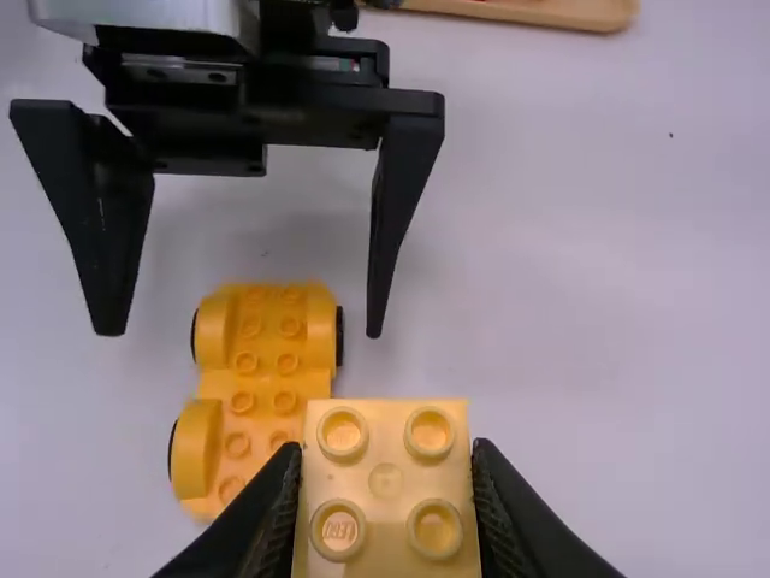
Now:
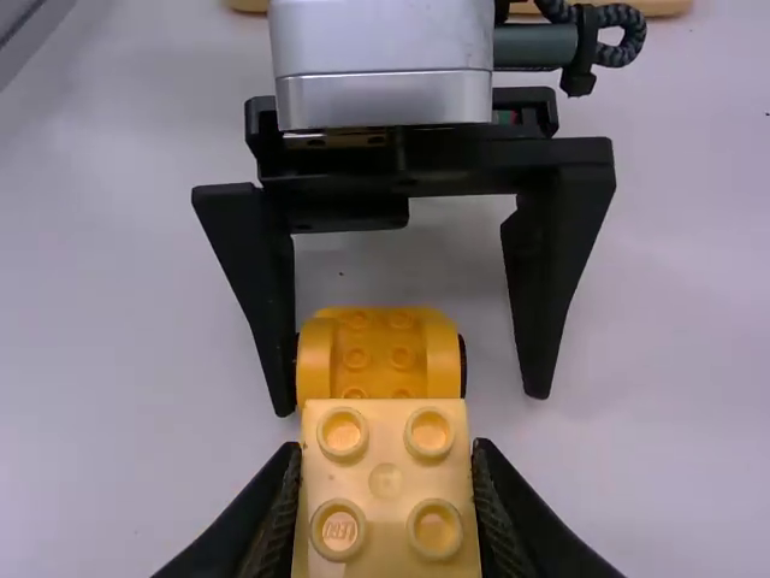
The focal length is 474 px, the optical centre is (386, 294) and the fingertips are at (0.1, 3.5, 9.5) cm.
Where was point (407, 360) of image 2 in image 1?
[292, 328]
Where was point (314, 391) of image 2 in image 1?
[211, 357]
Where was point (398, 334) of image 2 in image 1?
[286, 306]
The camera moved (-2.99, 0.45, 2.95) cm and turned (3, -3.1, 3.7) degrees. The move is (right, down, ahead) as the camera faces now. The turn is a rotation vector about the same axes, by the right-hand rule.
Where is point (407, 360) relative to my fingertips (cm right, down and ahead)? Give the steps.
Same point in image 1: (292, 328)
Lens distortion: small
With the camera's turn undone = (292, 328) rotated by (-3, 3.1, -3.7) degrees = (321, 358)
Shift in x = 321 - 407 = -86 px
Pixels from centre = 321 - 386 = -65 px
Depth = (focal length · move right - pixels from centre · move ahead) / shift = (474 · (-2.99) - (-65) · 2.95) / (-86) = (-1417.26 - (-191.75)) / (-86) = -1225.51 / (-86) = 14.3 cm
Right of the camera = (x - centre x) · depth / focal length = (407 - 386) · 14.3 / 474 = 0.6 cm
Down from the camera = (y - centre y) · depth / focal length = (360 - 294) · 14.3 / 474 = 2.0 cm
From the fingertips = (right, down, depth) - fingertips = (0.6, 2.0, 14.3) - (0.1, 3.5, 9.5) = (0.5, -1.5, 4.8) cm
Is that point where the fingertips would close? no
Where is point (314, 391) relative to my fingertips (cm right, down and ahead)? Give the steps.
Same point in image 1: (211, 357)
Lens distortion: small
With the camera's turn undone = (211, 357) rotated by (-3, 3.1, -3.7) degrees = (243, 391)
Shift in x = 243 - 314 = -71 px
Pixels from centre = 243 - 386 = -143 px
Depth = (focal length · move right - pixels from centre · move ahead) / shift = (474 · (-2.99) - (-143) · 2.95) / (-71) = (-1417.26 - (-421.85)) / (-71) = -995.41 / (-71) = 14.0 cm
Right of the camera = (x - centre x) · depth / focal length = (314 - 386) · 14.0 / 474 = -2.1 cm
Down from the camera = (y - centre y) · depth / focal length = (391 - 294) · 14.0 / 474 = 2.9 cm
From the fingertips = (right, down, depth) - fingertips = (-2.1, 2.9, 14.0) - (0.1, 3.5, 9.5) = (-2.2, -0.6, 4.5) cm
Is that point where the fingertips would close? no
